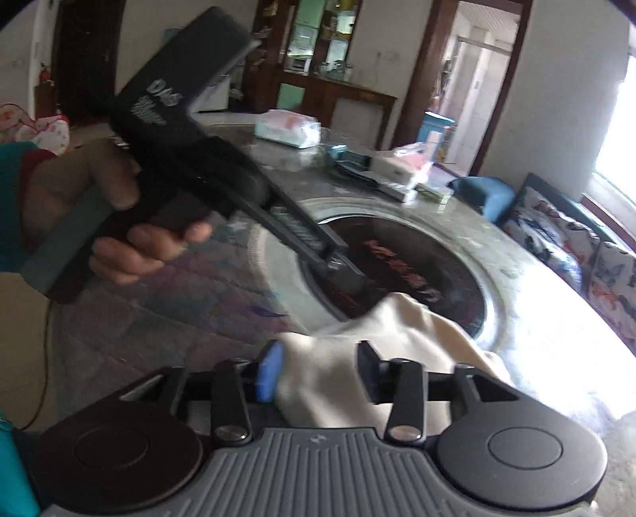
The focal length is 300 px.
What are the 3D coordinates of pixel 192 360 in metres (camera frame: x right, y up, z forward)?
(-0.086, -0.058, 0.183)

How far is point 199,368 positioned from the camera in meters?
0.180

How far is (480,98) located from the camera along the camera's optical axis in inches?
127.76

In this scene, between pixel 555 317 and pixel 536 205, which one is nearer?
pixel 555 317

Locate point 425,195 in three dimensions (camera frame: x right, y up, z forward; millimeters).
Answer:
(204, 154, 529)

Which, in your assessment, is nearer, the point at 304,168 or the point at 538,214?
the point at 304,168

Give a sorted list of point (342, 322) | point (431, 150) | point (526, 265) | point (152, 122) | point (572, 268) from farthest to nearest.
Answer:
point (431, 150)
point (572, 268)
point (526, 265)
point (342, 322)
point (152, 122)

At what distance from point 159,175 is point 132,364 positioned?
12.7 centimetres

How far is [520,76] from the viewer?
135.2 cm

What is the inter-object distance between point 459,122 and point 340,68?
7.044 feet

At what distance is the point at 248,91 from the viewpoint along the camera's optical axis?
372.5cm

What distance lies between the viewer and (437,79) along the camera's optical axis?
2043 millimetres

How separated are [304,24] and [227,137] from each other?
412.2cm

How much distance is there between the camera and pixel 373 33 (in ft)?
6.921

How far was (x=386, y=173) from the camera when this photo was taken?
514mm

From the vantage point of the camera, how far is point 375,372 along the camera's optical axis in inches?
3.79

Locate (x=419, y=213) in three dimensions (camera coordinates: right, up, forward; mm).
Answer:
(165, 102, 457)

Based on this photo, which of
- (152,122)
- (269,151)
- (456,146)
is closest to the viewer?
(152,122)

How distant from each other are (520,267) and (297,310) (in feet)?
1.302

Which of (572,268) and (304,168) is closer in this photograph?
(304,168)

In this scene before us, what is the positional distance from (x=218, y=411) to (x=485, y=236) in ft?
1.723

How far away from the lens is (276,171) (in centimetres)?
45.1

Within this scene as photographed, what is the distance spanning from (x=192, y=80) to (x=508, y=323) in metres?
0.367
